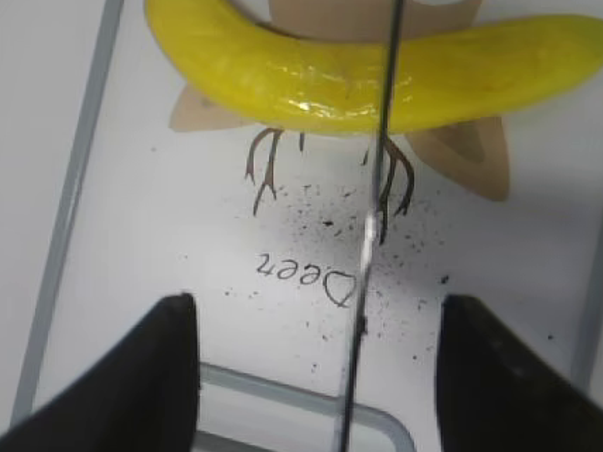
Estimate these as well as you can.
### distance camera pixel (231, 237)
11.3 inches.

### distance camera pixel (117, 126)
11.4 inches.

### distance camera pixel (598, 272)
10.7 inches.

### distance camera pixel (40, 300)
11.8 inches.

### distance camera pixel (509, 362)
3.7 inches.

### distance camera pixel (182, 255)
11.4 inches.

